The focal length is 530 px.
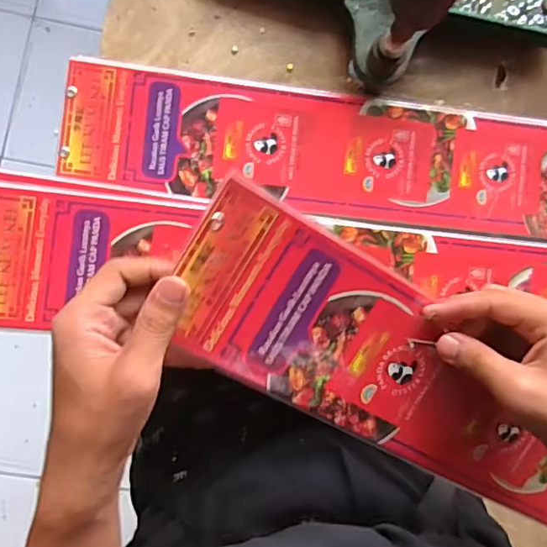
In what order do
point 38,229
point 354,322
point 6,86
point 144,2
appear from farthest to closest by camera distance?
point 6,86 → point 144,2 → point 38,229 → point 354,322

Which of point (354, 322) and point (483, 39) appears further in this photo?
point (483, 39)

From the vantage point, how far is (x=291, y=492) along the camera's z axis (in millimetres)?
462

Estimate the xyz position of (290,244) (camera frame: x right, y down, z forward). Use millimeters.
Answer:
(11, -18, 333)

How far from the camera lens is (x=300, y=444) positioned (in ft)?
1.689

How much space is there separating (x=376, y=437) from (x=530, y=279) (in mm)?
214

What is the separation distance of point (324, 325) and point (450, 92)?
289mm

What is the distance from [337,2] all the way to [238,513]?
45.6cm

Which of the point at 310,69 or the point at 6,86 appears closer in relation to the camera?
the point at 310,69

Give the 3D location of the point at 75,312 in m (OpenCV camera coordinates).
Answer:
(-0.111, 0.021, 0.307)

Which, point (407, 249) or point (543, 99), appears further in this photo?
point (543, 99)

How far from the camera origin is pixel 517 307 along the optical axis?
1.089 ft

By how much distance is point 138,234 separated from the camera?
431 mm

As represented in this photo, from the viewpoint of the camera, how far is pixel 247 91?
1.550 feet

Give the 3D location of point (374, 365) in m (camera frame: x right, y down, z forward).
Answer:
(0.070, 0.063, 0.369)

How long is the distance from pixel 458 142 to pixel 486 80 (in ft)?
0.234

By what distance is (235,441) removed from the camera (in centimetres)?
54.2

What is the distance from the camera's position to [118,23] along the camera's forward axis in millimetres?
470

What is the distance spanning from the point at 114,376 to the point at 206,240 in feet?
0.300

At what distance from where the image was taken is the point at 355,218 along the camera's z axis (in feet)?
1.576

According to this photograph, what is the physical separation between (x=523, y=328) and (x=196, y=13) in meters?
0.387

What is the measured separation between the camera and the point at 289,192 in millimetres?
480

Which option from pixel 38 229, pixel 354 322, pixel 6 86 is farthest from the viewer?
pixel 6 86
